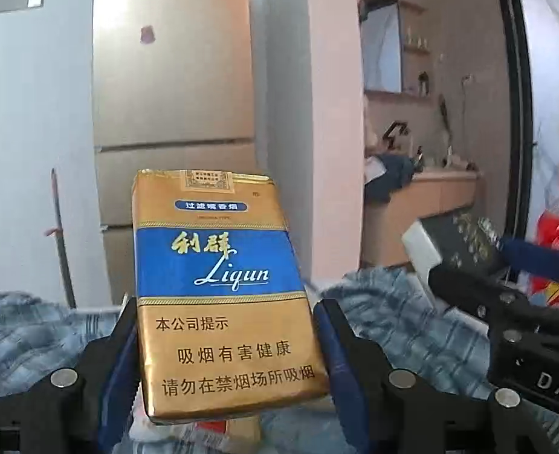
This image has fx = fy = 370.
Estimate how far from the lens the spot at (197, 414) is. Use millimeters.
85 millimeters
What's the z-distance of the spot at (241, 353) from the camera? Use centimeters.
9.8 centimeters
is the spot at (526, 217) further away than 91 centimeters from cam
yes
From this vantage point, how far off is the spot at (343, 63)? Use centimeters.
135.6 centimeters
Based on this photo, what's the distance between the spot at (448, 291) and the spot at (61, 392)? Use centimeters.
16.1 centimeters
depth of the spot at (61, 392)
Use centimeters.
6.5 centimeters
